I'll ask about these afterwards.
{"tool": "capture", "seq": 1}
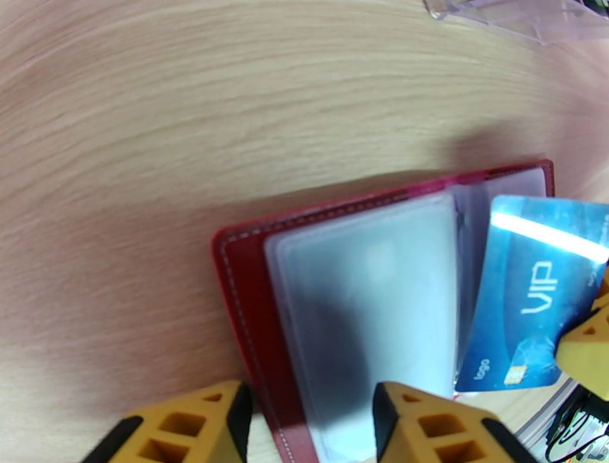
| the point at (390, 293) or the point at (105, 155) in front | The point at (105, 155) |
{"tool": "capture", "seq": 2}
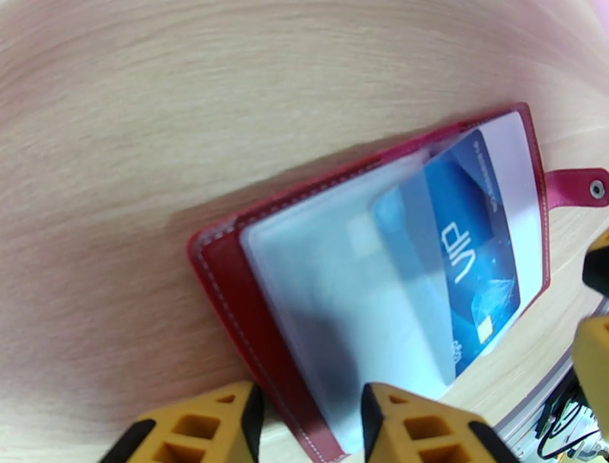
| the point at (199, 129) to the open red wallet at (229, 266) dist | 3.6 cm |
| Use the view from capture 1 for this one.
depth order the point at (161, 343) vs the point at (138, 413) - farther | The point at (161, 343) |
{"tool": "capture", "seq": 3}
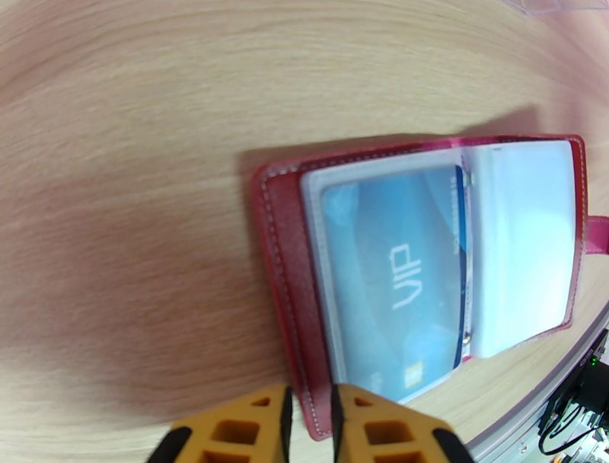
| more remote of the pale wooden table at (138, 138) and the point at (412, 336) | The point at (412, 336) |
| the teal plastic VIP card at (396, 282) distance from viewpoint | 9.7 cm |
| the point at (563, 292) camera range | 12.0 cm |
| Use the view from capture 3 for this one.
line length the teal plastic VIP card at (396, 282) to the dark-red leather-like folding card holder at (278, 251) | 3.8 cm |
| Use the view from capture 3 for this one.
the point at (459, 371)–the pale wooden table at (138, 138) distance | 16.8 cm |
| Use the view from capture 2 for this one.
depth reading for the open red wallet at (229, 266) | 7.6 cm |
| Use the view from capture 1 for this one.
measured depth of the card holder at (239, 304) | 8.1 cm |
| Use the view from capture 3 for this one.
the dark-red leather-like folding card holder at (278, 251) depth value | 9.0 cm |
